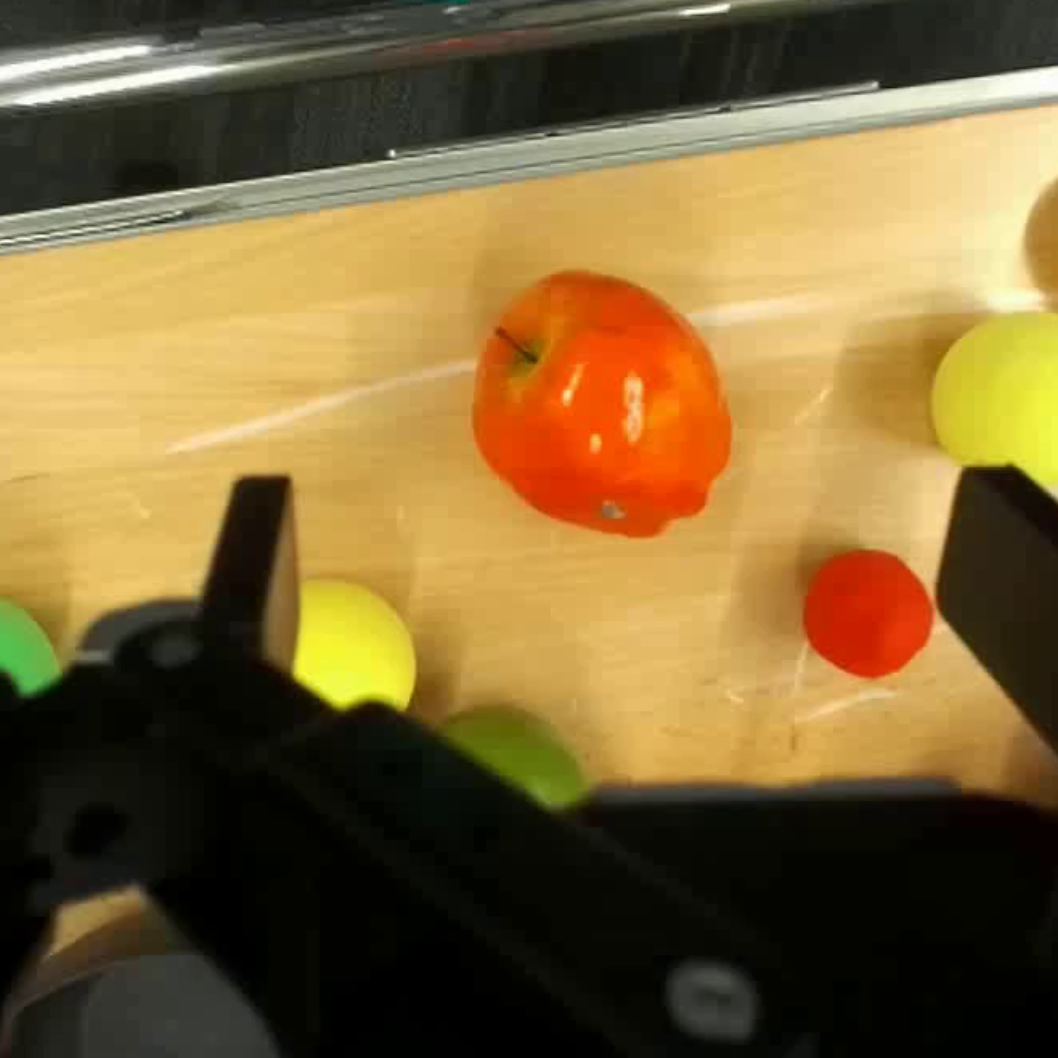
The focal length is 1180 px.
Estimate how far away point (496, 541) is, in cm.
42.7
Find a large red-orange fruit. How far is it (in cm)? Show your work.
Location: (601, 405)
Edge pixels: (485, 343), (723, 470)
Size in the image = √((723 - 485)² + (470 - 343)²) = 270 px
True size ≈ 8.4 cm
Depth = focal length · true size / size in the image = 1180 · 8.4 / 270 = 36.7 cm
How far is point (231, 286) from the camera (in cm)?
39.5
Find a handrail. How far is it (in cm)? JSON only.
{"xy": [448, 31], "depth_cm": 40.6}
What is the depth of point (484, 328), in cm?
40.7
